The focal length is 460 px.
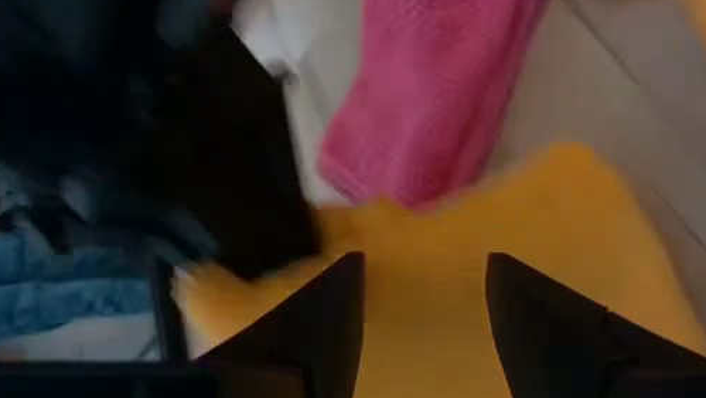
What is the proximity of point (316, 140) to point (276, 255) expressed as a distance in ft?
0.50

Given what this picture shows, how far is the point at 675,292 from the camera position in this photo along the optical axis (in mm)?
127

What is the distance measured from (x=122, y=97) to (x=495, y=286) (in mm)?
95

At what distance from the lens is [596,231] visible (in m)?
0.14

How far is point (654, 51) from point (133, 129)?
0.15 m

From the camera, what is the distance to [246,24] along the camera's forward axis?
1.215ft

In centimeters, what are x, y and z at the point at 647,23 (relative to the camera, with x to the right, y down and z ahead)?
(9.5, -5.7, 13.9)

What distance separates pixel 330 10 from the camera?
282 mm

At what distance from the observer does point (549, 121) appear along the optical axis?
0.16 metres

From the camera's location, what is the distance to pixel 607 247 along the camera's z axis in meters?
0.14

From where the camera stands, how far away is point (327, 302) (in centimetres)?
7.7

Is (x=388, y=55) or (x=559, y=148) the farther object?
(x=388, y=55)

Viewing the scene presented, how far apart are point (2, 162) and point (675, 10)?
0.627 ft

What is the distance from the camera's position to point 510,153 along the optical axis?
0.575 ft

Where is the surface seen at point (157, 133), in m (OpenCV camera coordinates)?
(-0.047, -0.016, 0.116)

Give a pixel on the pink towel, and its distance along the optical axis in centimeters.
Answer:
(442,58), 17.7 centimeters

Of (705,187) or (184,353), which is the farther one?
(184,353)

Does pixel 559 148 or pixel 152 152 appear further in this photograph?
pixel 559 148
